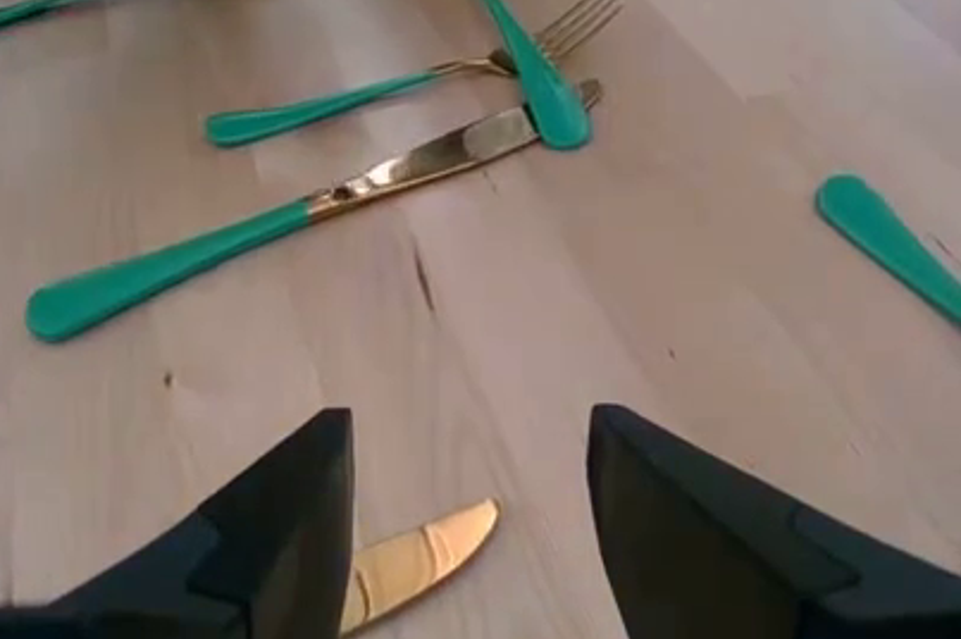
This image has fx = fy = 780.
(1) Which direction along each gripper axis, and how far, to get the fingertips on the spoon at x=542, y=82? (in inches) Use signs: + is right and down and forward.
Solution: 1.7, -1.3, 8.7
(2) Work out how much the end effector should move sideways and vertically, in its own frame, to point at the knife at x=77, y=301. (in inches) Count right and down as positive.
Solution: -4.7, 1.2
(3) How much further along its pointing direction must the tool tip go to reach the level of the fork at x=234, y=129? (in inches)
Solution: 8.5
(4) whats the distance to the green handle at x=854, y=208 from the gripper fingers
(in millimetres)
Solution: 216
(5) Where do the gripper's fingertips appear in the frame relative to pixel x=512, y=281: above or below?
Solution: below
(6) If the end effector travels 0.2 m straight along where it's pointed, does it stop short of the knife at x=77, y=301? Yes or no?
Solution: no
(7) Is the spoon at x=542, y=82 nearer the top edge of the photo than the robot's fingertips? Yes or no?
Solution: yes
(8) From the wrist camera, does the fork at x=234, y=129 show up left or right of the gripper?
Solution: left
